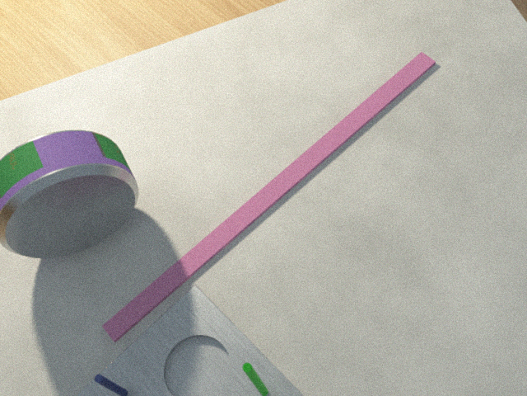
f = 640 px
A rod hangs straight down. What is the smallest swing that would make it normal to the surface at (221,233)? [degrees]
roughly 0 degrees
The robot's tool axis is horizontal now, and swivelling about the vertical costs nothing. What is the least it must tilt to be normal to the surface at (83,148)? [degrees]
roughly 51 degrees
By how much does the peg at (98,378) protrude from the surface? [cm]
roughly 4 cm
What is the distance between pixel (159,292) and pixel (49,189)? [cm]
roughly 9 cm
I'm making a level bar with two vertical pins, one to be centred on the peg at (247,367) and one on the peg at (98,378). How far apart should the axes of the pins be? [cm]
roughly 8 cm
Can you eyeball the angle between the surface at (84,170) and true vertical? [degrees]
roughly 36 degrees
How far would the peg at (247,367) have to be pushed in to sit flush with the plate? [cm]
roughly 6 cm
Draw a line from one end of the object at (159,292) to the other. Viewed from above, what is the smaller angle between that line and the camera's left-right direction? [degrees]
roughly 42 degrees
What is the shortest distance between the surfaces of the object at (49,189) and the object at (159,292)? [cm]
roughly 4 cm
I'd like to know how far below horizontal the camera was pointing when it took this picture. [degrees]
roughly 62 degrees
